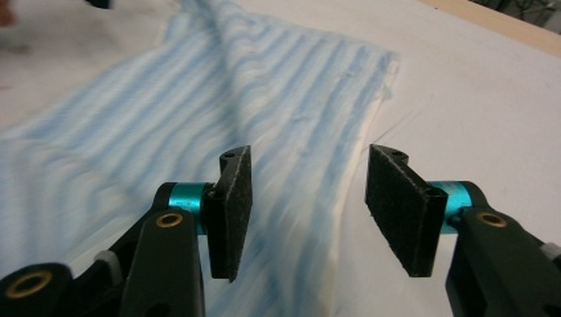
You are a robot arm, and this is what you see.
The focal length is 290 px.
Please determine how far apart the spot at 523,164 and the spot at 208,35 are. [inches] 10.3
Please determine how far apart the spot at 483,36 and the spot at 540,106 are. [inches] 3.4
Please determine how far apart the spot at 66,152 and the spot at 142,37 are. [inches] 5.3
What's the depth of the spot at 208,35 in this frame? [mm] 267
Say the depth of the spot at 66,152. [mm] 192
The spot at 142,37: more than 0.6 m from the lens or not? no
